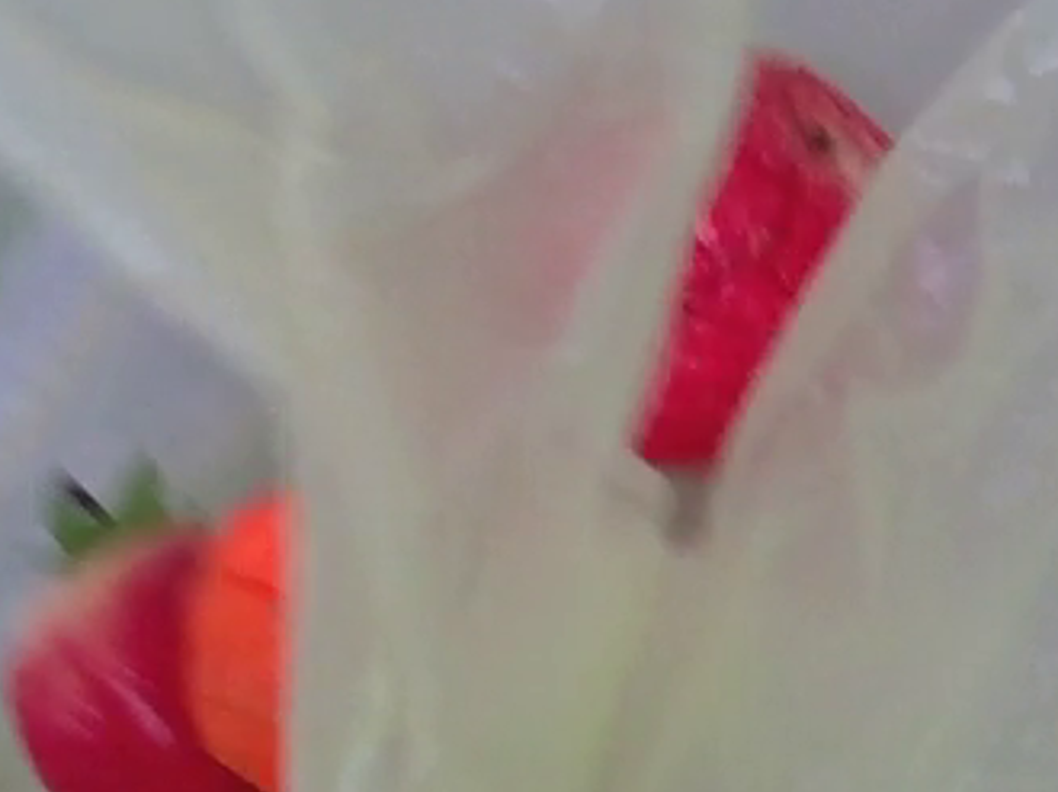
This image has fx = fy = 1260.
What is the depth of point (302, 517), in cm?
22.1
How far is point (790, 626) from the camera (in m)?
0.19
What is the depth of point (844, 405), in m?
0.20
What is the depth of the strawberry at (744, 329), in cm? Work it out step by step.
True size ≈ 7.8 cm
Opposite edges: (698, 470), (826, 84)
Apparent size = √((826 - 698)² + (470 - 84)²) = 407 px
Depth = focal length × true size / apparent size = 1260 × 7.8 / 407 = 24.1 cm
